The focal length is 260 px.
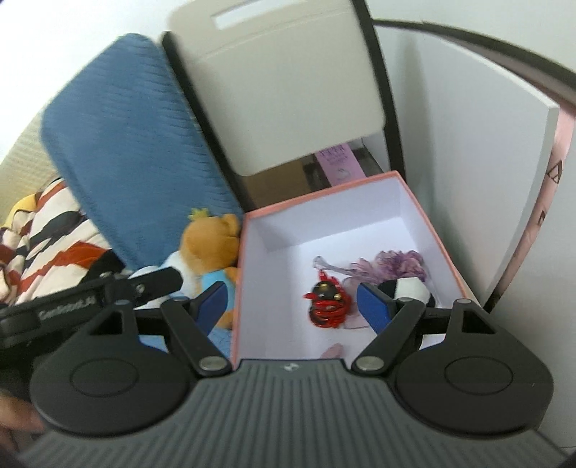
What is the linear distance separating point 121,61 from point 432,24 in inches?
20.29

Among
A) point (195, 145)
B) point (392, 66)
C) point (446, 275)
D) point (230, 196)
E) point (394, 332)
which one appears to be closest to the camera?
point (394, 332)

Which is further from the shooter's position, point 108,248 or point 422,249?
point 108,248

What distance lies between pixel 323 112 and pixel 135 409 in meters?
0.452

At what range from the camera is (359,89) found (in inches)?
15.45

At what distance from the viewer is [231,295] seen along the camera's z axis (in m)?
0.419

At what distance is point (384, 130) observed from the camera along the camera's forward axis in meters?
0.443

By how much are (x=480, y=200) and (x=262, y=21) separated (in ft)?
1.471

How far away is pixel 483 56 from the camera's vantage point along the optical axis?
0.211m

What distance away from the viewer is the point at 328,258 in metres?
0.508

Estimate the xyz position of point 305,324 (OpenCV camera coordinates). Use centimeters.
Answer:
(2.4, 16.5, 42.7)

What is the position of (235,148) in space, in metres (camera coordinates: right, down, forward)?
(-0.098, -0.138, 0.441)

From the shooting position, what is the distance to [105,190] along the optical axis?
441 millimetres

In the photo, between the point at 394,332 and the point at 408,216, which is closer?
the point at 394,332

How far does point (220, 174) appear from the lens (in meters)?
0.436

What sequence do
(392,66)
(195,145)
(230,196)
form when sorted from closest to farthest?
(195,145), (230,196), (392,66)

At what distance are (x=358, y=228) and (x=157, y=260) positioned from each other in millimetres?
467

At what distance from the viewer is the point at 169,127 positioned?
1.201 ft

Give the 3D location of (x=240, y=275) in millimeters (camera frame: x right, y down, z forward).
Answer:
(-77, 73, 388)

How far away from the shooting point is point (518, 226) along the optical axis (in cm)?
24.6

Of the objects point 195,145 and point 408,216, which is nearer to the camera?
point 195,145

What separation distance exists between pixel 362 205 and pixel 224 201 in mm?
256

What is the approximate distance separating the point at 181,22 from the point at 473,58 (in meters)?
0.432
